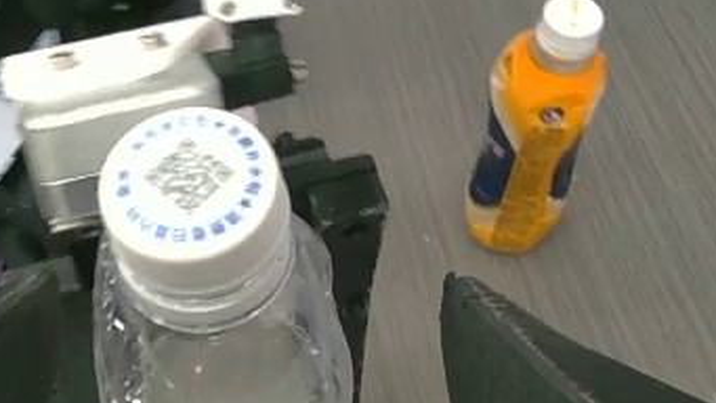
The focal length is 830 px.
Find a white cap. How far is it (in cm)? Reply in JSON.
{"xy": [196, 202], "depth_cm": 12.3}
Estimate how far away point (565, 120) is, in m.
0.45
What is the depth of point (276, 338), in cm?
14.8
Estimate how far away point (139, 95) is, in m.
0.17
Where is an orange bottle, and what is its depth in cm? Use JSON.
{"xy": [549, 74], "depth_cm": 43.1}
